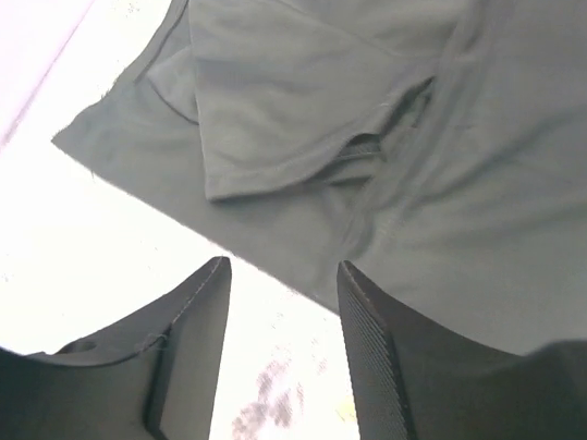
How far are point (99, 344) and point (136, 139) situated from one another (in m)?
0.24

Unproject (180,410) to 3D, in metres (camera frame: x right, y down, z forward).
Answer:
(-0.022, 0.037, 0.083)

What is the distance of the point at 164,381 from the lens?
0.240ft

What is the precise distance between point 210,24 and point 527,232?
0.23m

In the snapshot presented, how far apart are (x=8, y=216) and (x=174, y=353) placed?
0.29m

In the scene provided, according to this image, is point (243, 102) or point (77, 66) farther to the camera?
point (77, 66)

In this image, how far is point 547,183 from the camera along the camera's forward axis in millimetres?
231

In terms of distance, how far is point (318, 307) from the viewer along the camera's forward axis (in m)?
0.24

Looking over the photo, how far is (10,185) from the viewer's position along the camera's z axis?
30.9cm

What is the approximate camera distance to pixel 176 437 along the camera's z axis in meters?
0.08

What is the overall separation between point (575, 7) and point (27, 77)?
0.38 meters

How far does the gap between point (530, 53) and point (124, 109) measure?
0.26 metres

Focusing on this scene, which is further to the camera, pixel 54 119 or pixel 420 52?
pixel 54 119

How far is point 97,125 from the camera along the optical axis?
299 millimetres

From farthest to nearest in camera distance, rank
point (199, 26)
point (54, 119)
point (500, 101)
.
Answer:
point (54, 119)
point (199, 26)
point (500, 101)

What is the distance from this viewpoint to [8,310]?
11.28 inches

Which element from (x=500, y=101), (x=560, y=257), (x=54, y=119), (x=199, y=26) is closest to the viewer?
(x=560, y=257)

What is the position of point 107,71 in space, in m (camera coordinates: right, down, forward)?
(-0.139, -0.111, 0.313)

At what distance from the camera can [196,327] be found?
9.6cm

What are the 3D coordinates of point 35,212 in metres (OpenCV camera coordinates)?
(-0.184, -0.005, 0.299)

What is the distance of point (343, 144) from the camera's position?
0.21 m

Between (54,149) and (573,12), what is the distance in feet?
1.15

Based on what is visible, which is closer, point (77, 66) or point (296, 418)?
point (296, 418)
